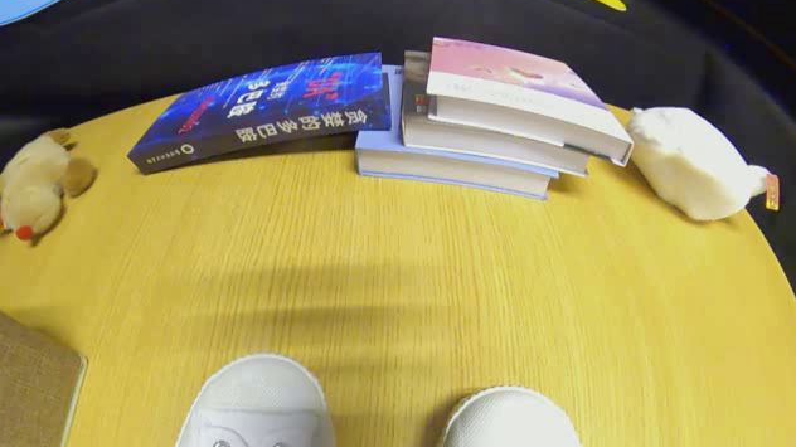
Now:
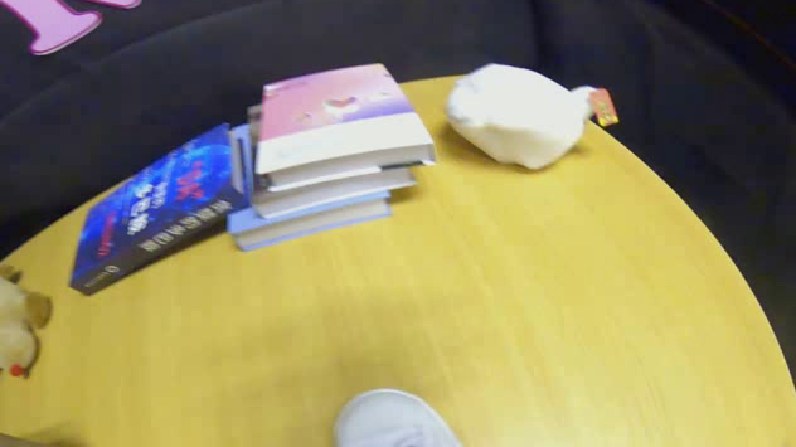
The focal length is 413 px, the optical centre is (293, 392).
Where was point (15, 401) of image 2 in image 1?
[10, 267]
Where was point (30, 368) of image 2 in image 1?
[43, 235]
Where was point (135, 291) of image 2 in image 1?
[205, 180]
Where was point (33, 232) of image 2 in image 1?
[107, 111]
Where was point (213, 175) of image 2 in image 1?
[356, 86]
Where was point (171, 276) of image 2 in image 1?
[258, 176]
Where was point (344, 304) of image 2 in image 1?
[476, 268]
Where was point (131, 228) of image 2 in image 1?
[231, 112]
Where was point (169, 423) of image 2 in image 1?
[190, 345]
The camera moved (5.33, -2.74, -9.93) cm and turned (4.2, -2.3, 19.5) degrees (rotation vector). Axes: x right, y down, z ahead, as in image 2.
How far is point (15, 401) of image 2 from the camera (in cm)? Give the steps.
In image 1: (10, 267)
Lens distortion: too large to triangulate
Estimated depth: about 49.8 cm
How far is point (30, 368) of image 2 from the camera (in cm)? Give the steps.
In image 1: (43, 235)
Lens distortion: too large to triangulate
Estimated depth: about 50.7 cm
